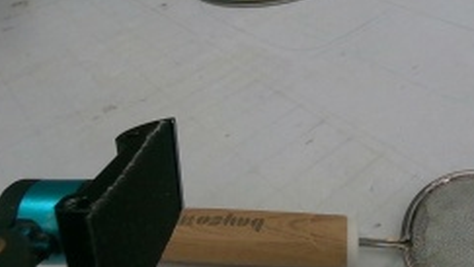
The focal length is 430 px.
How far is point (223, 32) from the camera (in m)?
0.318
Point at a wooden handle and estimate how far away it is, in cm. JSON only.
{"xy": [242, 238], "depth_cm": 15.3}
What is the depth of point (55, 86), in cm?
28.3
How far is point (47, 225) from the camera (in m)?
0.072
